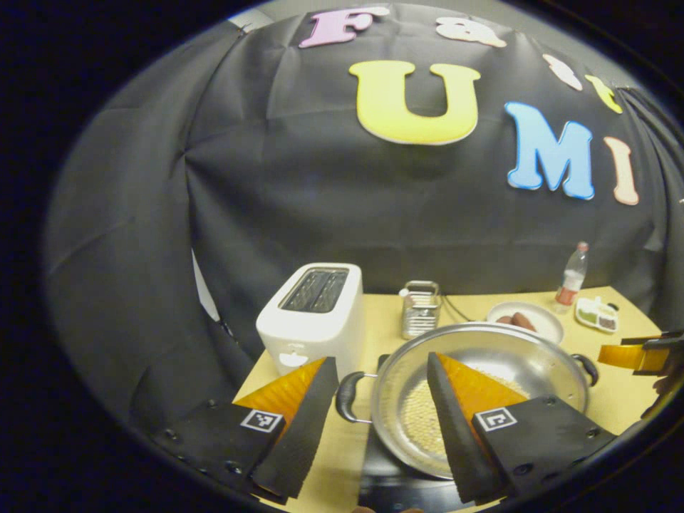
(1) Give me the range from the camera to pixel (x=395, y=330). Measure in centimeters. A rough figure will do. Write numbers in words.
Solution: Fifty-two centimetres
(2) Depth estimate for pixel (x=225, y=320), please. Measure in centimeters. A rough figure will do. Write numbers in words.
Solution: Eighty-five centimetres
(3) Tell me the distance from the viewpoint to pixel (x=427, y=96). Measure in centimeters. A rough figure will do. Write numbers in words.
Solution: Forty-three centimetres
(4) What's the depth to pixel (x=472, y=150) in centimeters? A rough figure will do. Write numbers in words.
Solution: Forty-five centimetres
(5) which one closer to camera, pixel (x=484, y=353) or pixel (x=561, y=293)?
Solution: Pixel (x=484, y=353)
